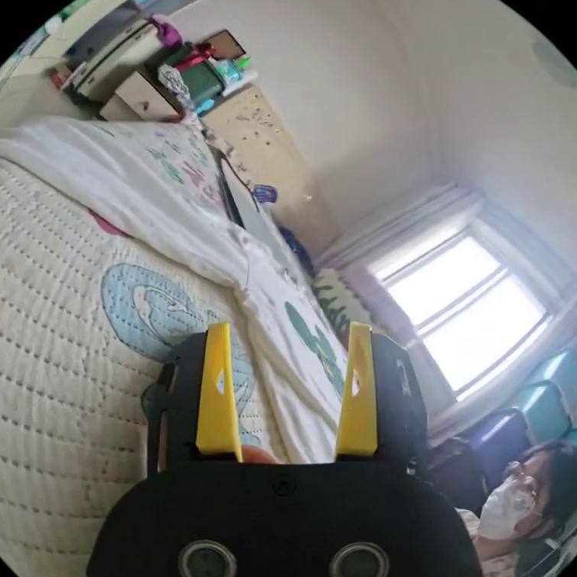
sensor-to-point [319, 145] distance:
2.28 m.
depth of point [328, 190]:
2.71 m.
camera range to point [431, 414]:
1.46 m.
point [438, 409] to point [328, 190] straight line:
2.84 m.
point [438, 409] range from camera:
1.46 m.
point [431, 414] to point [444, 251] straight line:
2.18 m.
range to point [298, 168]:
2.40 m.
